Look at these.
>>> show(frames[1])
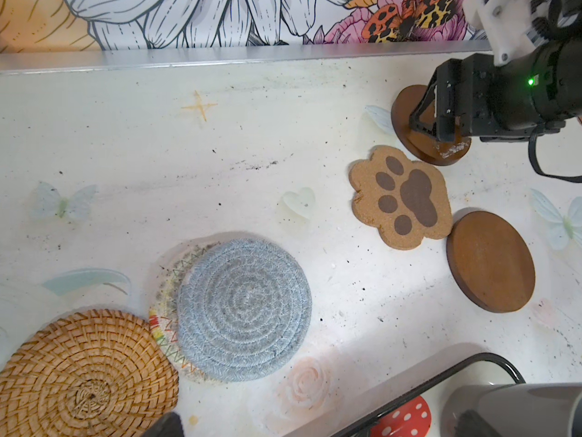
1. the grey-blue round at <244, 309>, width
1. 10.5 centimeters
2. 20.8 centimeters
1.
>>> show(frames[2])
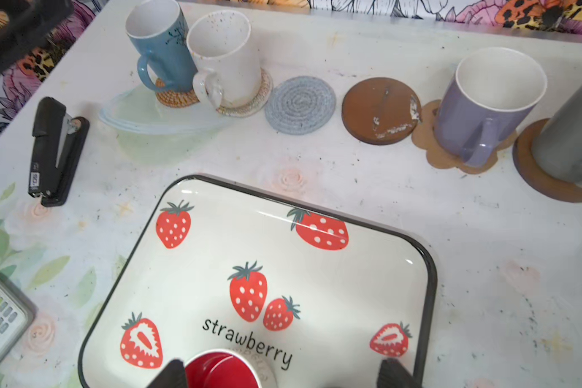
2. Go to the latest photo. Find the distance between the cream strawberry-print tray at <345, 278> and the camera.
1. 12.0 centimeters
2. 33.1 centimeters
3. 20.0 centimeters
2.
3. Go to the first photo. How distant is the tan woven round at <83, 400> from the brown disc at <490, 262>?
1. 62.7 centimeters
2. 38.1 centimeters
2.
